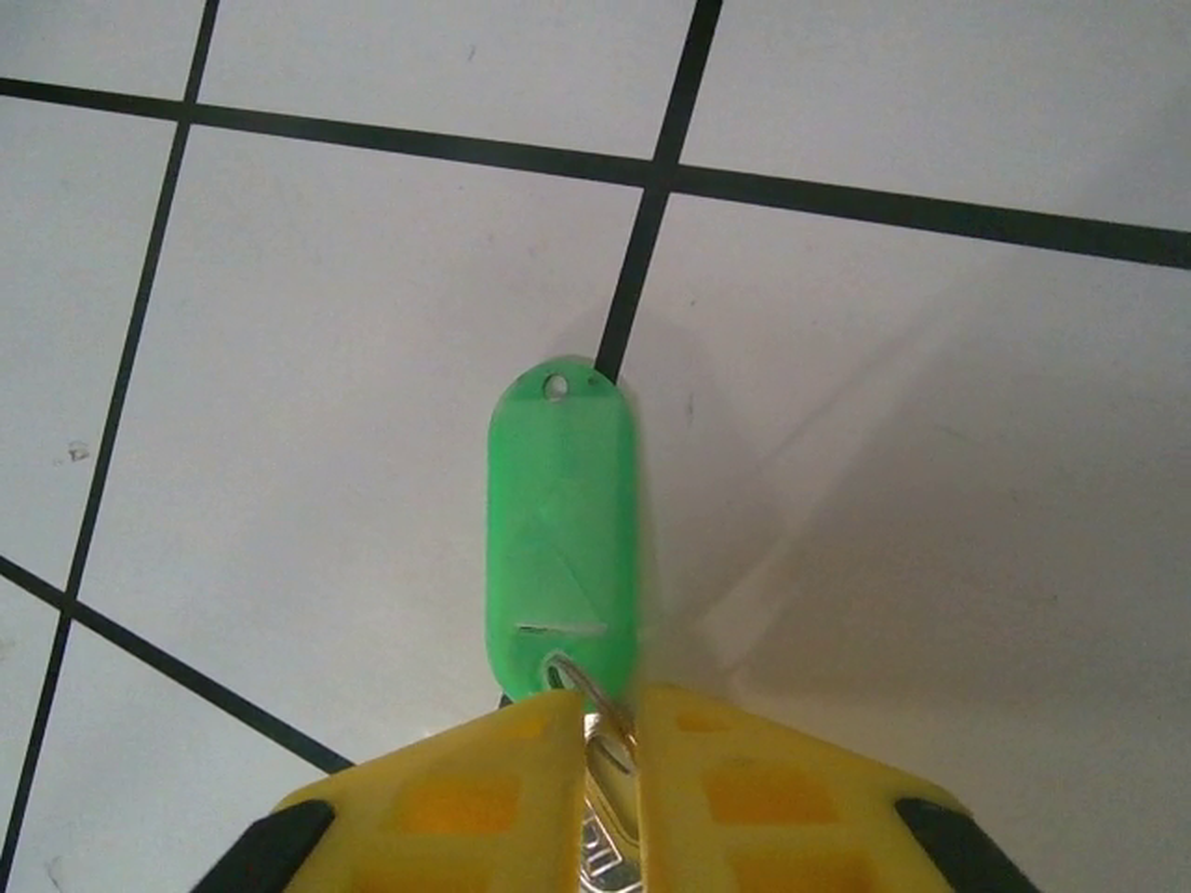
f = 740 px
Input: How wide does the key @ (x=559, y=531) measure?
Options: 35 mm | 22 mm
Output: 22 mm
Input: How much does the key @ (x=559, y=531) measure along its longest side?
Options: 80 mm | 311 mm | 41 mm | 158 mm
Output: 41 mm
